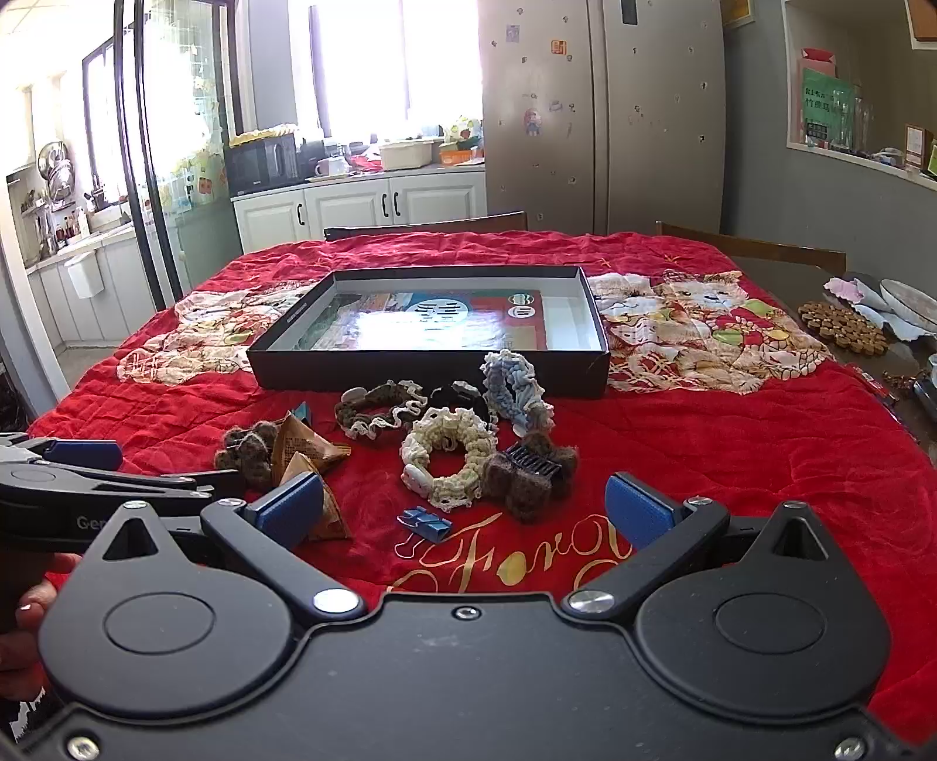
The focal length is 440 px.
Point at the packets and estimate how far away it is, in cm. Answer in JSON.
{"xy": [308, 451], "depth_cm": 26.8}
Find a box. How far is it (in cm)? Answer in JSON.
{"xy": [433, 365], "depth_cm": 34.4}
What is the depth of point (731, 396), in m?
0.322
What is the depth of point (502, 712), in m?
0.037
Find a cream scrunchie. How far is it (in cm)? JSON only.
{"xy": [451, 457], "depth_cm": 28.8}
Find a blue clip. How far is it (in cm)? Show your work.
Location: (424, 520)
Edge pixels: (402, 512), (448, 535)
Apparent size = √((448 - 402)² + (535 - 512)²) = 51 px
Physical size ≈ 2.9 cm
Depth = focal length · physical size / apparent size = 440 · 2.9 / 51 = 25.0 cm
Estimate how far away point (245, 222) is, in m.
1.997
